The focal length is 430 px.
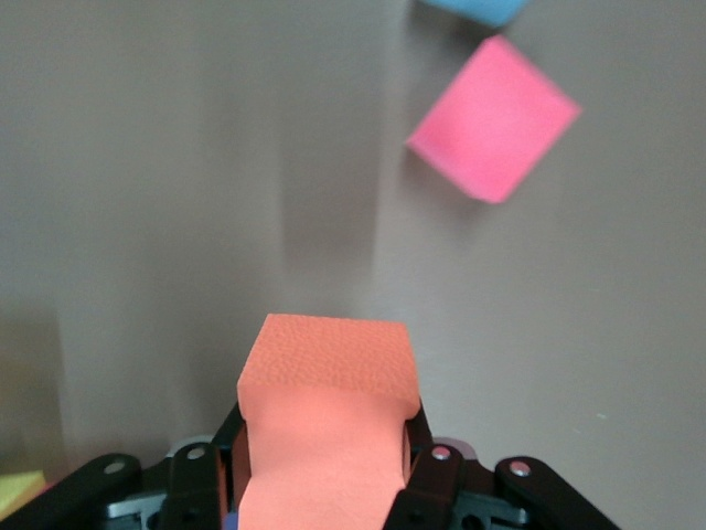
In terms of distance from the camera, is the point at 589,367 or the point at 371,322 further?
the point at 589,367

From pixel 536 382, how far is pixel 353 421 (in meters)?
0.232

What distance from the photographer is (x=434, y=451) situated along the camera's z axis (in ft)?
0.384

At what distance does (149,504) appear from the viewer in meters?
0.104

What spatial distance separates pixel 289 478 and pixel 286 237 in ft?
0.617

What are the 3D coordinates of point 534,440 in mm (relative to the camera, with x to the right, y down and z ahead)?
(137, 131, 328)

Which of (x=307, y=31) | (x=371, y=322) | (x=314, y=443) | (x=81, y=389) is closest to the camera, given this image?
(x=314, y=443)

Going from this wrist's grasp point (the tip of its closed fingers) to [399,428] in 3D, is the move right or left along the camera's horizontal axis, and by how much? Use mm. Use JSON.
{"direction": "right", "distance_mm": 24}

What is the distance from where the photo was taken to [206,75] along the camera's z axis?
0.277 metres

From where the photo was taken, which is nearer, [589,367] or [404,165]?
[404,165]

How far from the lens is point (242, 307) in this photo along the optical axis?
0.313 meters

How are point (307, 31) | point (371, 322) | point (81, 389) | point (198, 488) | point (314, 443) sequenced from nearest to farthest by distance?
point (198, 488) → point (314, 443) → point (371, 322) → point (307, 31) → point (81, 389)

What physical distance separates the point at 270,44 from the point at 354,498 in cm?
26.1

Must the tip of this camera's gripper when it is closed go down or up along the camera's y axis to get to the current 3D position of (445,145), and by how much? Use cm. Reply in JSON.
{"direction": "up", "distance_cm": 12.8}

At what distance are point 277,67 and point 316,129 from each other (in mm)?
45

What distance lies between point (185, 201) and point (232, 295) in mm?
73

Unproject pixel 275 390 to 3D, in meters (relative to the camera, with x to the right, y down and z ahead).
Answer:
(-0.025, 0.037, 0.131)

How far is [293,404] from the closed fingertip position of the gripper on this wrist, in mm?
40

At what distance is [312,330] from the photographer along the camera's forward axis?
17.0cm

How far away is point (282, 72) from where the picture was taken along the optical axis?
275 millimetres

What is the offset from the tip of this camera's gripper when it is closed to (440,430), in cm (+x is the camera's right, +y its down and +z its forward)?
(7.5, 6.2, 16.5)

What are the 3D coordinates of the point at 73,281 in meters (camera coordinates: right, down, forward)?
(-0.210, 0.008, 0.315)

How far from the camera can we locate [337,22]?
26.7cm

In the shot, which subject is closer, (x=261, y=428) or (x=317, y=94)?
(x=261, y=428)

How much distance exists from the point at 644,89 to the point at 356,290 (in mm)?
226

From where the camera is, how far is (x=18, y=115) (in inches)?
11.35

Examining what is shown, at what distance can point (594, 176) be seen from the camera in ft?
0.923
